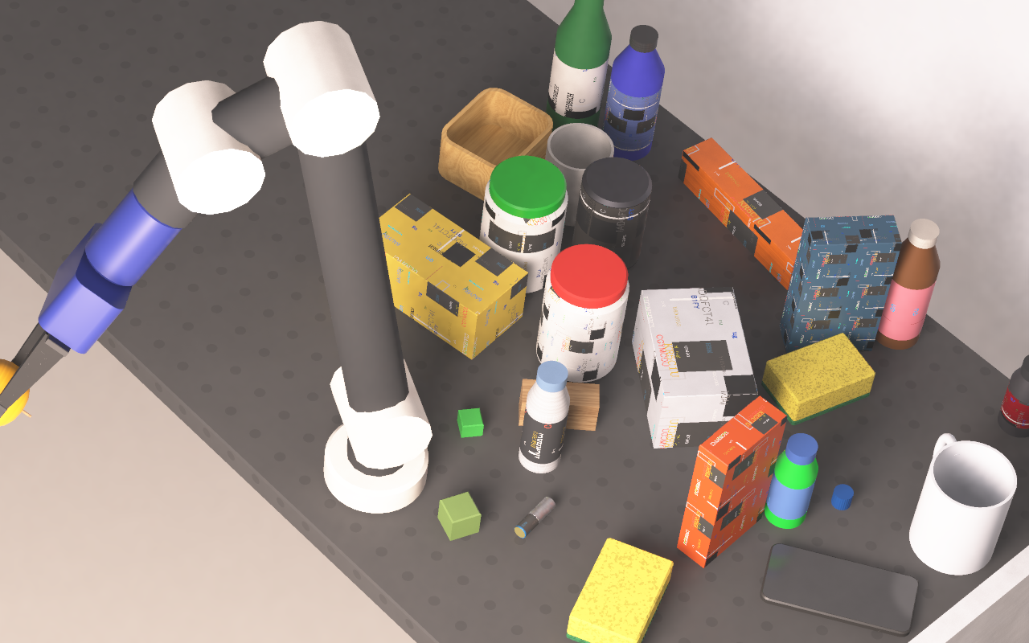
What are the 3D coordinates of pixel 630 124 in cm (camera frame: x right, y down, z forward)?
(12.7, -21.5, 318.7)

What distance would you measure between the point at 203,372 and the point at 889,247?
0.709 metres

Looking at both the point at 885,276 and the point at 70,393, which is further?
the point at 70,393

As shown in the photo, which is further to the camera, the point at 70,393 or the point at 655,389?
the point at 70,393

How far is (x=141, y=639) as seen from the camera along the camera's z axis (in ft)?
12.572

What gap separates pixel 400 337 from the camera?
3.028 m

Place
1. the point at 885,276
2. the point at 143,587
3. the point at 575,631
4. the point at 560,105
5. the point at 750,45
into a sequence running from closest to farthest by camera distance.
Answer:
the point at 575,631, the point at 885,276, the point at 560,105, the point at 750,45, the point at 143,587

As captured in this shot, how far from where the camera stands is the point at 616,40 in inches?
146.97

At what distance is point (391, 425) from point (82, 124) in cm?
62.4

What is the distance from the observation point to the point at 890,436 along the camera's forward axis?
3.001 meters

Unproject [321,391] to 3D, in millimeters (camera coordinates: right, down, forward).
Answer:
(-197, 71, 2971)

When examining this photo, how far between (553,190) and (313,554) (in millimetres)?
1091

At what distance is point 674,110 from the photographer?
371.3 cm

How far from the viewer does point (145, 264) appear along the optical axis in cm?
254.4

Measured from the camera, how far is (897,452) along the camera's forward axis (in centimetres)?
298.7

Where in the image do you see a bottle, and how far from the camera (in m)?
(911, 287), 3.007 m

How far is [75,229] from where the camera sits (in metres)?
3.086

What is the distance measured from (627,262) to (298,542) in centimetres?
101.6
